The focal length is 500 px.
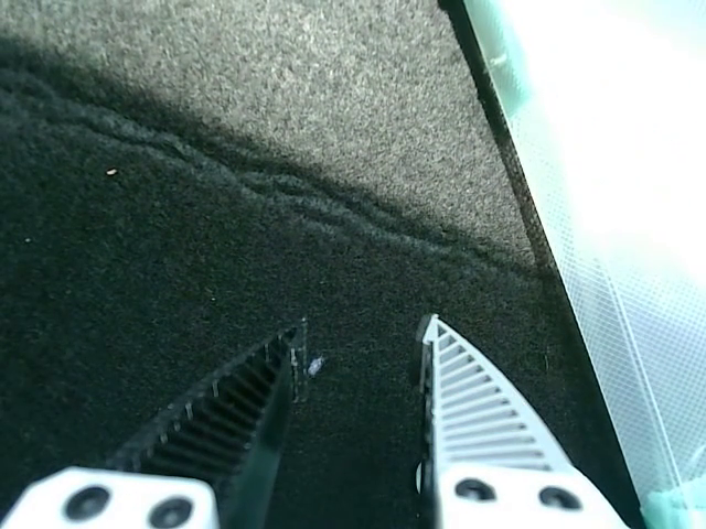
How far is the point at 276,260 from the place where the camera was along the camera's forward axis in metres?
0.176

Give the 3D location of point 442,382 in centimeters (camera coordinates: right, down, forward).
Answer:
(1.8, 2.3, 10.8)

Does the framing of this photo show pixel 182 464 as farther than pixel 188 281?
No

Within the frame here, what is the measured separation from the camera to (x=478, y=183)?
0.181 meters

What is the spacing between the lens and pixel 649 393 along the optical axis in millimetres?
183

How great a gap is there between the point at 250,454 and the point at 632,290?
0.153m

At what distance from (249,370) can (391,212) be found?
88mm

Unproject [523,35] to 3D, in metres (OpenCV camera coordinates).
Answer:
(0.060, -0.088, 0.182)

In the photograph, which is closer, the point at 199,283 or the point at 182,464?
the point at 182,464

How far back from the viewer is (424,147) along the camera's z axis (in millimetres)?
180

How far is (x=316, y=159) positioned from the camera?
177 mm

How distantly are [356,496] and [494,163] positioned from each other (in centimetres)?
13.0

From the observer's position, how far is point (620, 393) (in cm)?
18.3

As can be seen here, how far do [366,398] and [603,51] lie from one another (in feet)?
0.505

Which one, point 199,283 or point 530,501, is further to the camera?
point 199,283

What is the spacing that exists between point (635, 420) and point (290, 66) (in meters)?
0.179

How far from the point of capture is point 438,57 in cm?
18.1

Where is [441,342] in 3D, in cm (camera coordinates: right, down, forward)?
(2.1, 1.6, 12.3)

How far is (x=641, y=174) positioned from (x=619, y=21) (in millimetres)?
57

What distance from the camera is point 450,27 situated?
0.596 ft

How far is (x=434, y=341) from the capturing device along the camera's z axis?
4.87 inches
